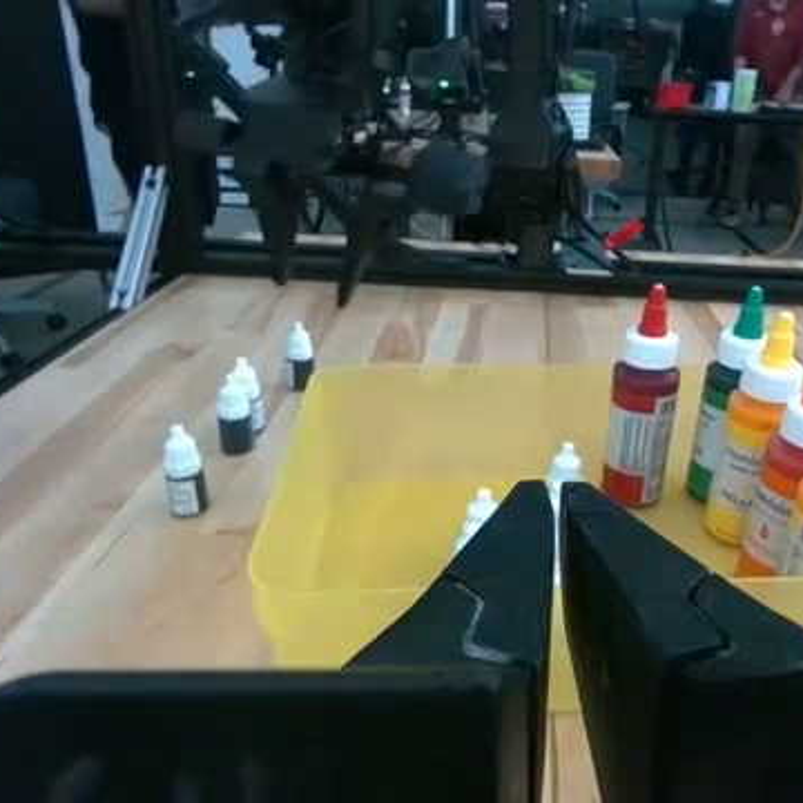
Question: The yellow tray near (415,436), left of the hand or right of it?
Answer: Pretty sure it's left.

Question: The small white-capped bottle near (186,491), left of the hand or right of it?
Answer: Pretty sure it's left.

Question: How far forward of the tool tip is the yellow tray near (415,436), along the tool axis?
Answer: About 280 millimetres along the axis.

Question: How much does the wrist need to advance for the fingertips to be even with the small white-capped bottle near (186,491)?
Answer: Something like 234 millimetres.

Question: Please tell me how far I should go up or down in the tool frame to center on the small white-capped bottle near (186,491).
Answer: Shift 120 millimetres down.

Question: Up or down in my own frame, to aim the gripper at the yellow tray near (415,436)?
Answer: It's down in the gripper's frame.

